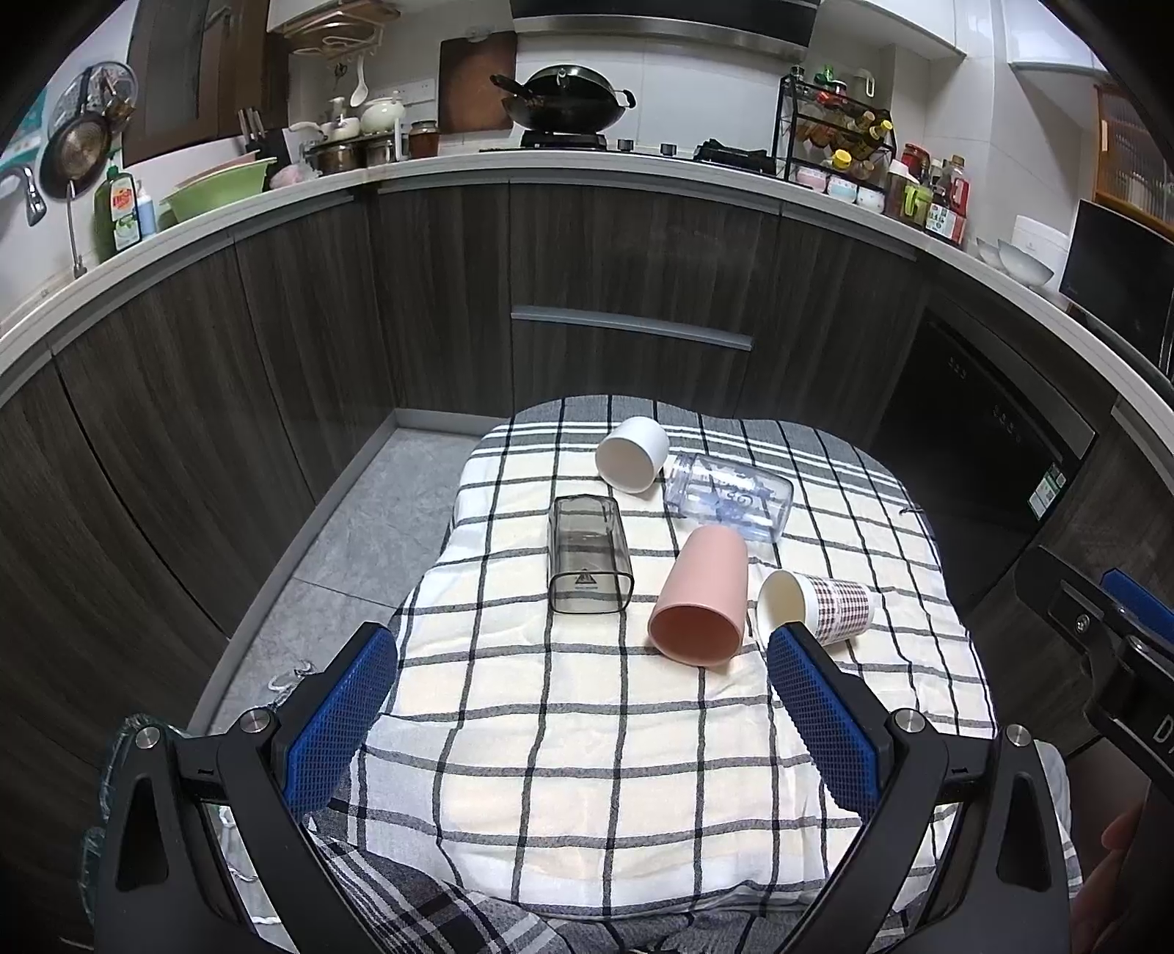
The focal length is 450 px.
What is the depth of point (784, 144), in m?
0.978
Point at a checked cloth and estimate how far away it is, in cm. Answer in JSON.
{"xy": [588, 734], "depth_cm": 29.1}
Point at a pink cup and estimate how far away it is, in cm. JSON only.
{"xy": [701, 599], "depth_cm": 30.3}
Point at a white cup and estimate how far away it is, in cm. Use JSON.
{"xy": [633, 453], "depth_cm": 44.9}
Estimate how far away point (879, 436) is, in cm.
100.0
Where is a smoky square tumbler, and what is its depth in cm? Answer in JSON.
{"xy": [588, 556], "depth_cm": 41.2}
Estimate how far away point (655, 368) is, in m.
1.066
